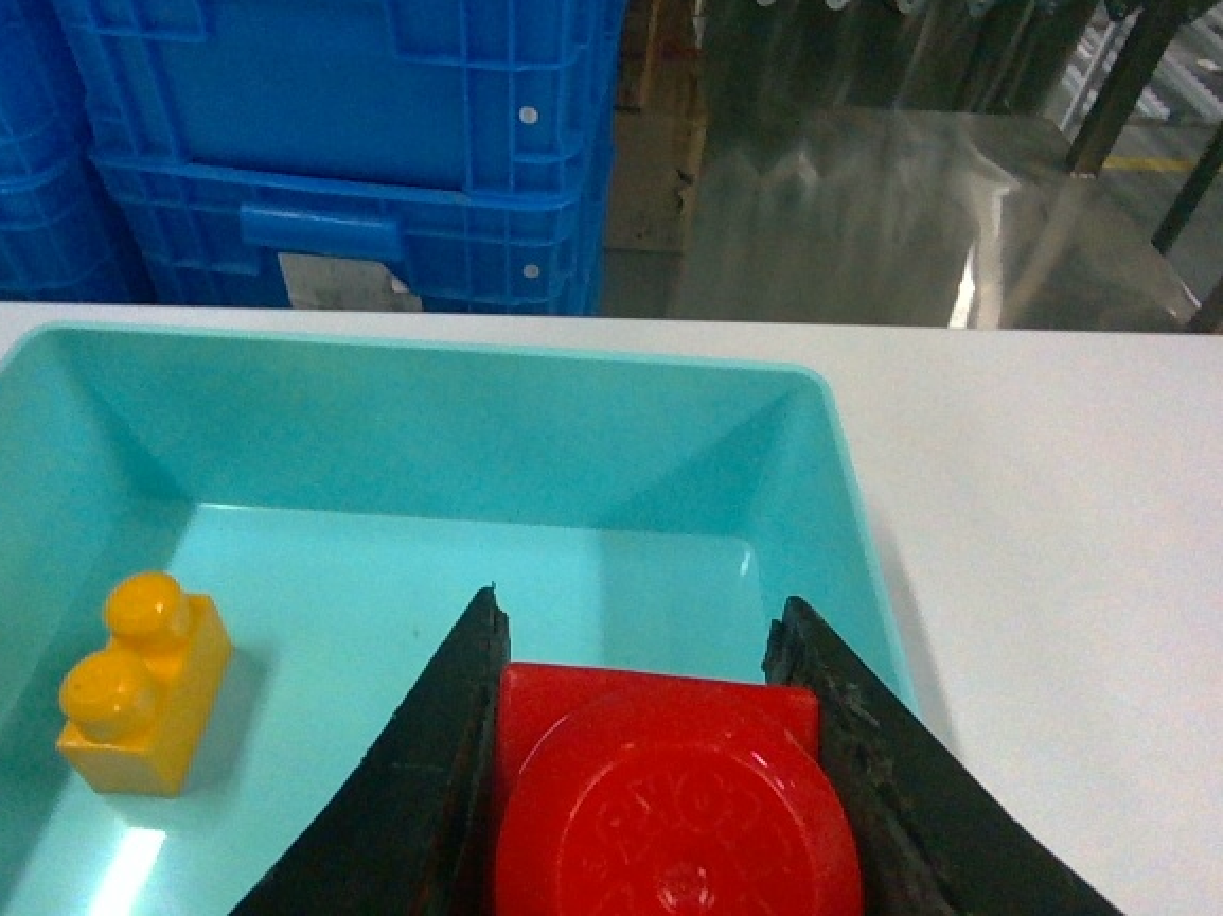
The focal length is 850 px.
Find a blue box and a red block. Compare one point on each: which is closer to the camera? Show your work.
Blue box: at (386, 41), depth ≈ 45.4 cm
Red block: at (651, 794), depth ≈ 6.6 cm
Depths: 6.6 < 45.4
Closer to the camera: red block
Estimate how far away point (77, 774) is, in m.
0.30
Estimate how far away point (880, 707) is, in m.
0.08
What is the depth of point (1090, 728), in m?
0.34
